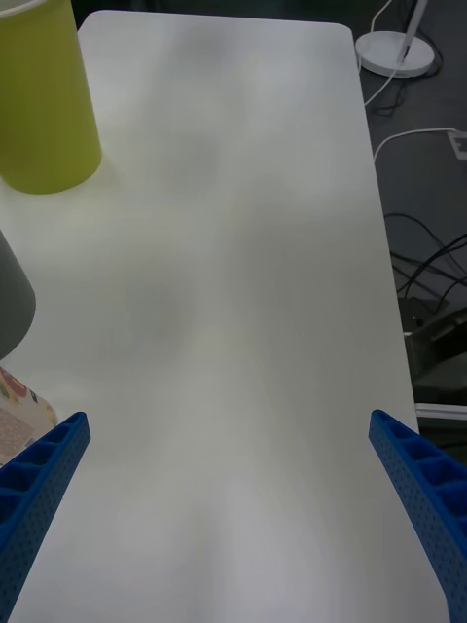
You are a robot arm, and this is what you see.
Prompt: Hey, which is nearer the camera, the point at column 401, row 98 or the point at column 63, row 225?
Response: the point at column 63, row 225

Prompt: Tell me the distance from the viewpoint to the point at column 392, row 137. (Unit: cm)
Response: approximately 204 centimeters

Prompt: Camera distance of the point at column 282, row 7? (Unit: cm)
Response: approximately 285 centimeters

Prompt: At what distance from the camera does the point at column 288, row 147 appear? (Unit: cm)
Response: approximately 63 centimeters

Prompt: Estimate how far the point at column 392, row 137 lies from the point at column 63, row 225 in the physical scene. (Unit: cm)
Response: approximately 203 centimeters

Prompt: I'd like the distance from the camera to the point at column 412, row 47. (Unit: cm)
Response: approximately 248 centimeters

